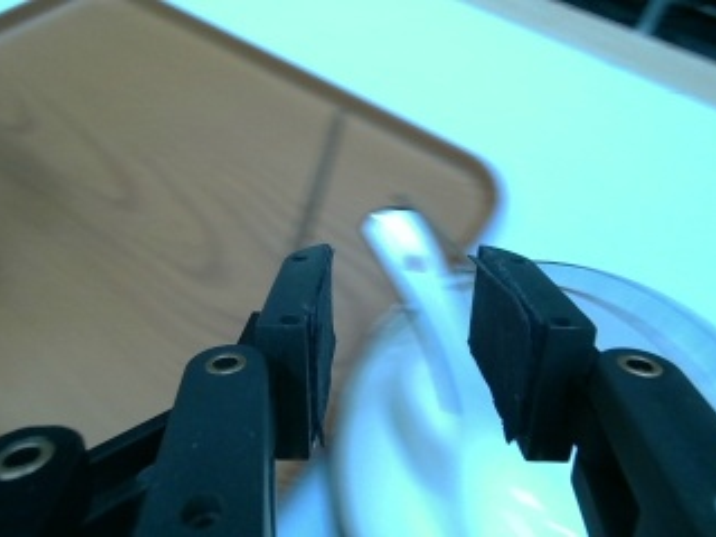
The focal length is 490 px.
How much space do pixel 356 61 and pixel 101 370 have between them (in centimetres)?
26.0

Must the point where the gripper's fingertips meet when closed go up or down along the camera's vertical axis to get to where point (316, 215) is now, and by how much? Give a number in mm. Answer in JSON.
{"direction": "up", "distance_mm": 36}

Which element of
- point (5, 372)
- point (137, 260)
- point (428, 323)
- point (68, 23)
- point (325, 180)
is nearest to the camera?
point (428, 323)

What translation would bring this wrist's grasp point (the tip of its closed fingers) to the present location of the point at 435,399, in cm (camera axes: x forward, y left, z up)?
(5.4, -1.7, -3.8)

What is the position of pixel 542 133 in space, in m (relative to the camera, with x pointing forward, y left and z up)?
(0.313, -0.119, 0.088)

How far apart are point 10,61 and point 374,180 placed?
0.273 m

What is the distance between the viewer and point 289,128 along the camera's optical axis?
1.009ft

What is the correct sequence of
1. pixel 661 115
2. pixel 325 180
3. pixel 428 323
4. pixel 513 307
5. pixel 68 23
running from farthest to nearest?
pixel 68 23 > pixel 661 115 > pixel 325 180 > pixel 428 323 > pixel 513 307

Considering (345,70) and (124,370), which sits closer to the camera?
(124,370)

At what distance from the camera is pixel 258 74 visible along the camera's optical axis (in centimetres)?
33.6

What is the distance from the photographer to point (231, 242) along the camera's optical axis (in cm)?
25.9

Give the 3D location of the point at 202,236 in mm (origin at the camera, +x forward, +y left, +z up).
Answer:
(261, 83, 17)

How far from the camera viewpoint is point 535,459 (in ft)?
0.262

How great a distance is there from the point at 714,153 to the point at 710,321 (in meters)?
0.130

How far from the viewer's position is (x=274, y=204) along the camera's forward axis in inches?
10.80

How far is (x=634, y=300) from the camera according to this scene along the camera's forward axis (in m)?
0.217

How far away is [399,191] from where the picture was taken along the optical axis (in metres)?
0.282

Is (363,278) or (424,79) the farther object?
(424,79)

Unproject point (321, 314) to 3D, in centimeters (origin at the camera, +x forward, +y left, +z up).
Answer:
(8.6, 0.7, -0.8)

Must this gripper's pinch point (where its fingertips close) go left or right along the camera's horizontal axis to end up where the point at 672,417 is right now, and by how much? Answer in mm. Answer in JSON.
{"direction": "right", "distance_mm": 29}

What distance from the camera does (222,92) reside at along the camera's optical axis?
0.326m

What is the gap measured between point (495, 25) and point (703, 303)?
25.6 cm

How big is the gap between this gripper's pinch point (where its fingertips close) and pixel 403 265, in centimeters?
4.5

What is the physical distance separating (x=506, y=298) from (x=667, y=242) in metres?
0.234

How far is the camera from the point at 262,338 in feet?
0.248

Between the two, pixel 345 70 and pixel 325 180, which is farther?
pixel 345 70

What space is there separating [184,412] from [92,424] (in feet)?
0.583
